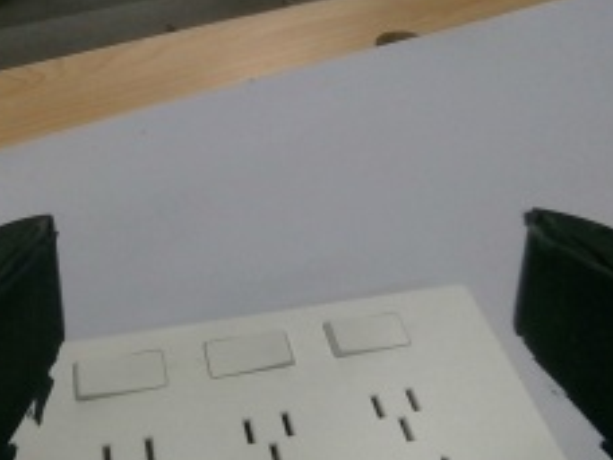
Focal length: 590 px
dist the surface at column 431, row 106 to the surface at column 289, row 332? Looks like 201 mm.
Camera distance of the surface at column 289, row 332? The depth is 211 mm.
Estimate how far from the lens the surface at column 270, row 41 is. Approximately 418 mm.
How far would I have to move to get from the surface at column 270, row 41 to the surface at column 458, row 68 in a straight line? I get 131 mm.
